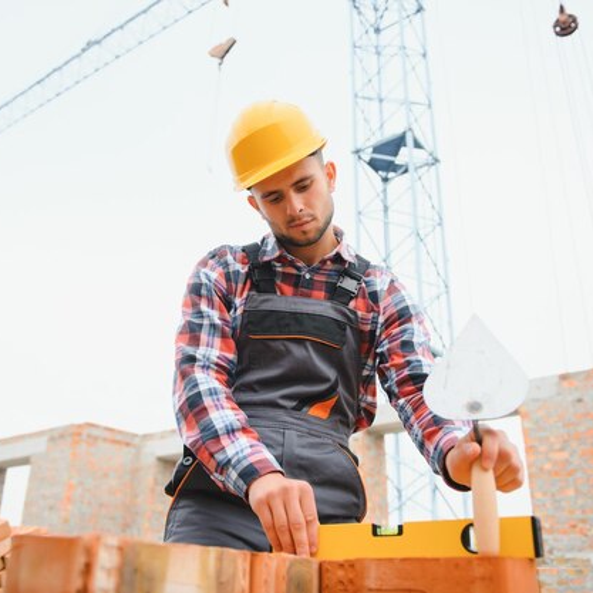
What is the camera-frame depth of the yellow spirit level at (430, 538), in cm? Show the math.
Edge pixels: (318, 539), (541, 536)
Actual span parallel to the image plane ≈ 28.5 cm
Span in the image = √((541 - 318)² + (539 - 536)²) = 223 px
Focal length ≈ 600 px
Depth = focal length × actual span / span in the image = 600 × 28.5 / 223 = 76.7 cm
